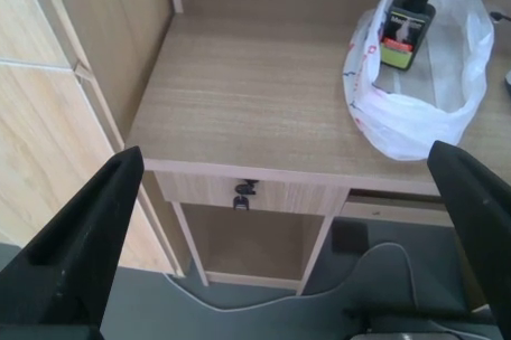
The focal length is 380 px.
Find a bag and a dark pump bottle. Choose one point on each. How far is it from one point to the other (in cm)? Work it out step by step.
Bag: at (412, 107), depth: about 43.7 cm
Dark pump bottle: at (410, 13), depth: about 53.1 cm
Difference across the image: about 15.7 cm
Depth difference = 53.1 - 43.7 = 9.4 cm
Distance = sqrt(difference across the image^2 + depth difference^2) = sqrt(15.7^2 + 9.4^2) = 18.3 cm
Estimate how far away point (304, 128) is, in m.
0.539
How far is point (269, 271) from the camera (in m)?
1.033
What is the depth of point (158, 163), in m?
0.510
